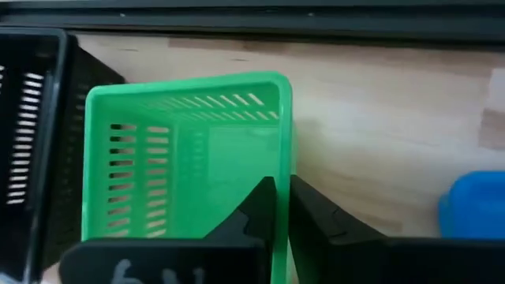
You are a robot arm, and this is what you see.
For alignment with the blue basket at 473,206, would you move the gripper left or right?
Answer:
The answer is right.
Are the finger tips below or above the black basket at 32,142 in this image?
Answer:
In the image, the finger tips are below the black basket at 32,142.
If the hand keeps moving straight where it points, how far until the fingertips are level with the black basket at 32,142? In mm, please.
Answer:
111 millimeters ahead.
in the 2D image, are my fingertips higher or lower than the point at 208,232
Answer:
The fingertips are higher in the 2D image.
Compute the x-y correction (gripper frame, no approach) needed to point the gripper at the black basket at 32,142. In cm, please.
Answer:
Shift 21 centimeters left and 2 centimeters down.
